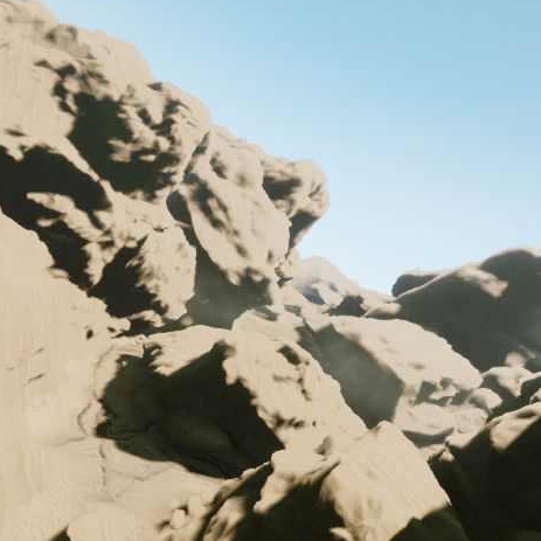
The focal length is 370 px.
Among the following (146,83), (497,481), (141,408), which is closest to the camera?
(497,481)

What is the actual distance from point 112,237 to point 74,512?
3602 cm

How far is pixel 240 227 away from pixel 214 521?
62.2m

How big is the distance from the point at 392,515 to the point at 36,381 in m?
31.9

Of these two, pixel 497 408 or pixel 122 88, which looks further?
pixel 122 88

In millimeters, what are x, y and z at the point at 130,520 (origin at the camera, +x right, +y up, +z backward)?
(-9635, -17233, -24316)

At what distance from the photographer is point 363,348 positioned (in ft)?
233

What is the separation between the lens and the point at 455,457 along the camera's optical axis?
3305 centimetres

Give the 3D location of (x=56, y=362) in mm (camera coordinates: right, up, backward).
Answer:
(-22466, -9849, -38822)

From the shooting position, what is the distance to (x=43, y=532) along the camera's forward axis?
21885 mm

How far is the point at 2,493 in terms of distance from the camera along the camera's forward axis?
21463 millimetres

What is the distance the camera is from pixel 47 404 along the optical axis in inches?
1343

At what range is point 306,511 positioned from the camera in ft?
66.3

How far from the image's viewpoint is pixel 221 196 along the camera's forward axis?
8127cm

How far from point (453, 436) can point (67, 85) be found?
65.3 m

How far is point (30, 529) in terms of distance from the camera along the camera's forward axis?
21.7 m

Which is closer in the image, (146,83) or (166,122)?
(166,122)

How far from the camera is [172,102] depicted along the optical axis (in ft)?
200

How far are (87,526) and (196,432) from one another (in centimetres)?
1407

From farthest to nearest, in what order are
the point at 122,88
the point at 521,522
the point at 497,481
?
the point at 122,88, the point at 497,481, the point at 521,522

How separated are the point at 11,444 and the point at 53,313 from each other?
1337 centimetres

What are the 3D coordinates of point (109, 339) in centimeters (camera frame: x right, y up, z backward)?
(-2310, -1009, -5318)
